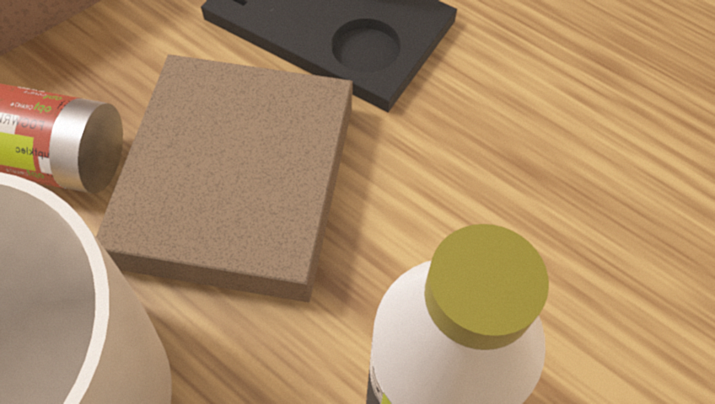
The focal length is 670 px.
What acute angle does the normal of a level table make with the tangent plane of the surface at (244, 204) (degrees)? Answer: 90
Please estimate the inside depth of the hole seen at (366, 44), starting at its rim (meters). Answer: 0.01
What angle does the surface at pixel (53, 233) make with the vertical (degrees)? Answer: 2
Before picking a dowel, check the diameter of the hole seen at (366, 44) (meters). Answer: 0.04
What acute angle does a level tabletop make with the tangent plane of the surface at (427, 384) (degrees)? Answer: 67
